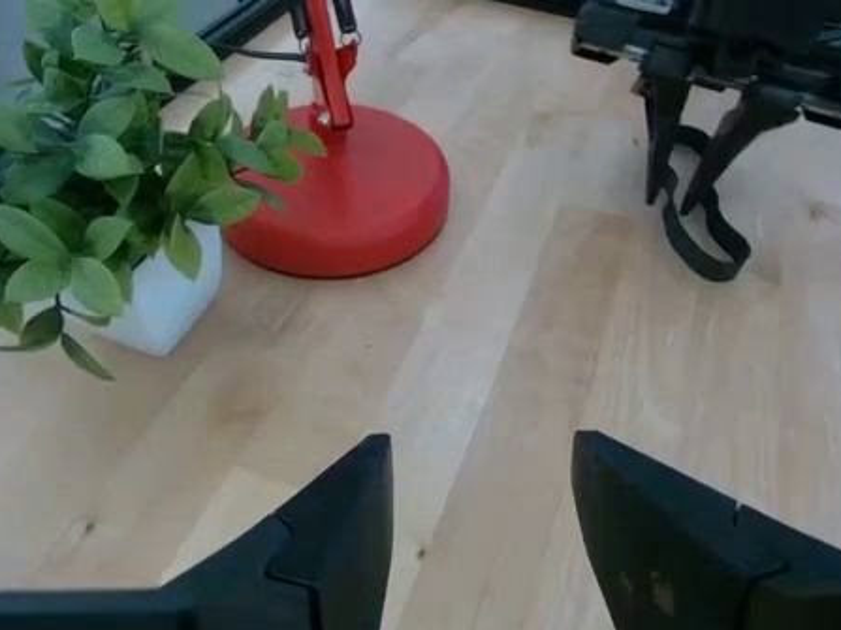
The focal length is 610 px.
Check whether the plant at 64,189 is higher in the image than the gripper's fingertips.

yes

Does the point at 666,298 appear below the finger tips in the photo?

no

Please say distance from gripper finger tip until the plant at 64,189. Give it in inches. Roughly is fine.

7 in

